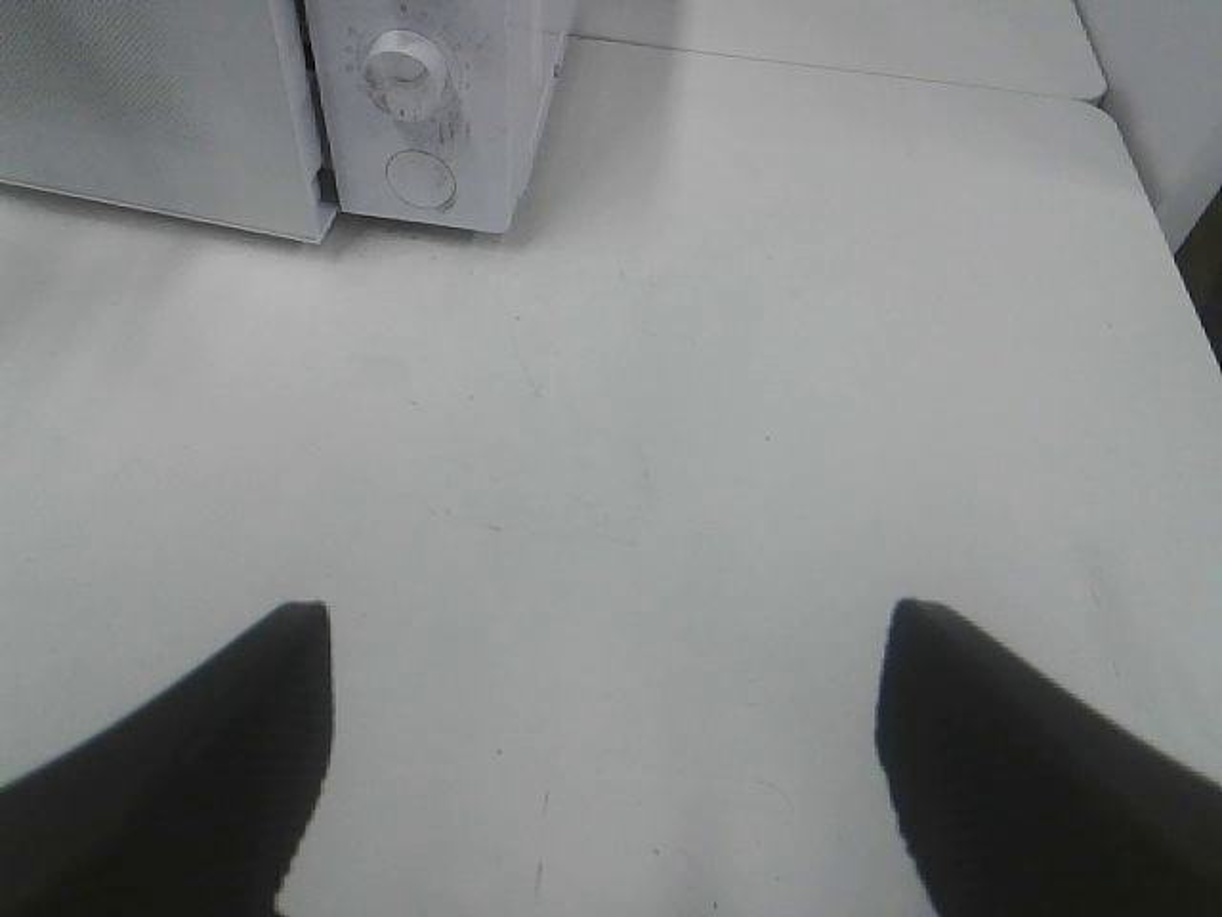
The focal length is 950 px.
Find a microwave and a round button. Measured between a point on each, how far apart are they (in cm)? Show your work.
Microwave: at (264, 115), depth ≈ 47.7 cm
Round button: at (422, 180), depth ≈ 49.6 cm
Difference across the image ≈ 7.9 cm
Depth difference = 49.6 - 47.7 = 1.9 cm
Straight-line distance = √(difference across the image² + depth difference²) = √(7.9² + 1.9²) = 8.1 cm
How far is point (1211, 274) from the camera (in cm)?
62.9
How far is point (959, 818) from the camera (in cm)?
10.0
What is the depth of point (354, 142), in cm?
48.2
